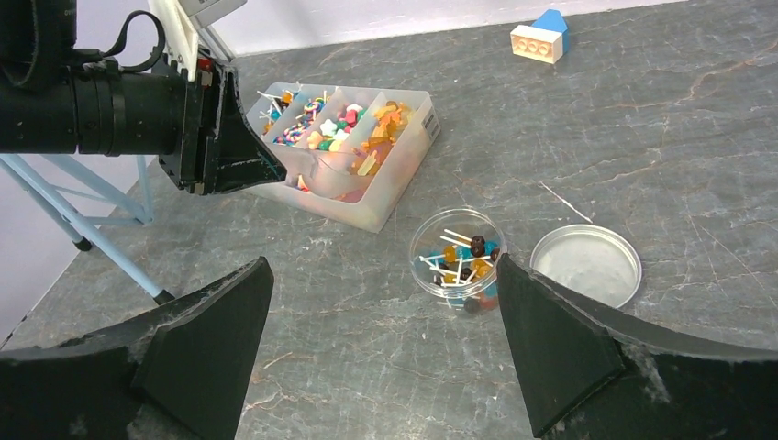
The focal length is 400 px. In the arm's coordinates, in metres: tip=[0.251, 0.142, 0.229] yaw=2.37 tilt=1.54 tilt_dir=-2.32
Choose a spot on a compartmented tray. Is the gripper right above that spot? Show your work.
Compartmented tray: pixel (330, 199)
Where the gripper would land: (485, 398)
Offset right in the image: about -0.127 m
Offset up in the image: about 0.198 m
Image right, in the arm's axes = (cos(yaw), sin(yaw)) = (cos(2.37), sin(2.37)) = (-0.717, 0.697)
Image up, in the arm's axes = (-sin(yaw), cos(yaw)) = (-0.697, -0.717)
Move = offset right * image right + offset up * image up = -0.127 * (-0.717, 0.697) + 0.198 * (-0.697, -0.717) = (-0.047, -0.230) m
Target = tip + move = (0.251, 0.142) + (-0.047, -0.230) = (0.204, -0.088) m
Length of the move = sqrt((-0.047)^2 + (-0.230)^2) = 0.235 m
Lined up (within 0.02 m)? 0.235 >= 0.02, so no
